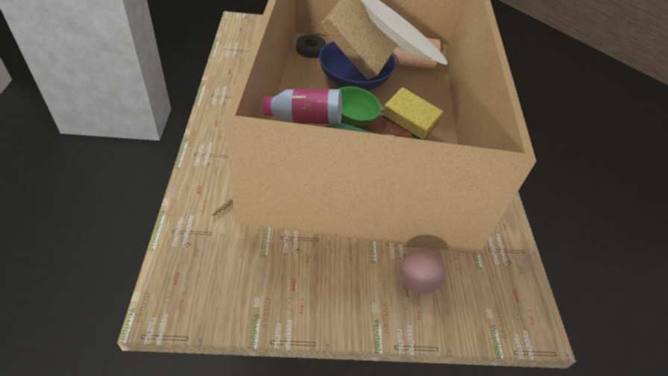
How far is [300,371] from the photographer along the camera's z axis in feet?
4.837

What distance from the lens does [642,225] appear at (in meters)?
2.025

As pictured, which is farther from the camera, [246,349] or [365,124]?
[365,124]

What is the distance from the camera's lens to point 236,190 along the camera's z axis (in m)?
0.678

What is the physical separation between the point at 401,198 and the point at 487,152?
0.454 ft

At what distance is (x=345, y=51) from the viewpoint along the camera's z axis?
0.937 meters

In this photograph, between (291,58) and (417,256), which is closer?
(417,256)

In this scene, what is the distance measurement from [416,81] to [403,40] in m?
0.216

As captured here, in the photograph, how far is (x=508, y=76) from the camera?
2.299 ft

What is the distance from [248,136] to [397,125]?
0.369m

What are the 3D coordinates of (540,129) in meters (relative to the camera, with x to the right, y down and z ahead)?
(1.082, -0.307, 2.398)

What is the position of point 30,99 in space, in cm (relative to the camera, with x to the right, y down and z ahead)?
(-144.9, -42.1, 217.8)

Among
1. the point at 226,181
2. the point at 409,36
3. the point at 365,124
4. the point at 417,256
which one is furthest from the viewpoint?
the point at 409,36

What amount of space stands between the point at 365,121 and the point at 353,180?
0.716ft

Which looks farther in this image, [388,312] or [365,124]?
[365,124]

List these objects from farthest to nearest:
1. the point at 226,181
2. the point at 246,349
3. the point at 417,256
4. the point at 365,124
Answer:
the point at 365,124 → the point at 226,181 → the point at 417,256 → the point at 246,349

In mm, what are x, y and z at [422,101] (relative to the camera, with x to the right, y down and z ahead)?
(168, -163, 866)

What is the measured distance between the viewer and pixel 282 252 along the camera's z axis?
2.344ft

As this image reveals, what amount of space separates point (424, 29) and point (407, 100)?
31.9 centimetres

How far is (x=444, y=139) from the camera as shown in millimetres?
920

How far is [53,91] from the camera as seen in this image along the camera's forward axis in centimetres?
187.3

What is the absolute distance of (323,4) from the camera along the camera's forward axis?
1.065 m

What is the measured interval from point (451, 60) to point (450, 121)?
188 mm
